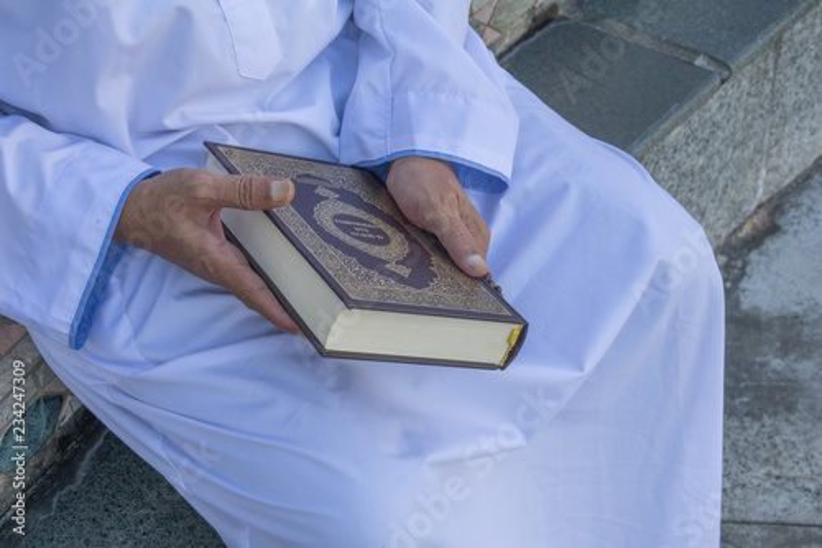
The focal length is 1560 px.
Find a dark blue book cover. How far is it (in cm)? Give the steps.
Location: (367, 242)
Edges: (206, 143), (518, 341)
Size in the image = sqrt((518 - 206)^2 + (341 - 143)^2) = 370 px
Real size: about 23.3 cm
Distance from the camera = focal length * real size / size in the image = 1560 * 23.3 / 370 = 98.2 cm
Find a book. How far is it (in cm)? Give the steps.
Location: (364, 270)
Edges: (206, 165), (508, 362)
Size in the image = sqrt((508 - 206)^2 + (362 - 165)^2) = 361 px
Real size: about 22.2 cm
Distance from the camera = focal length * real size / size in the image = 1560 * 22.2 / 361 = 95.9 cm
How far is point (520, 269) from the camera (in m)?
1.072
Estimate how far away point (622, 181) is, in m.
1.119
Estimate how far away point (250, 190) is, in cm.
94.4
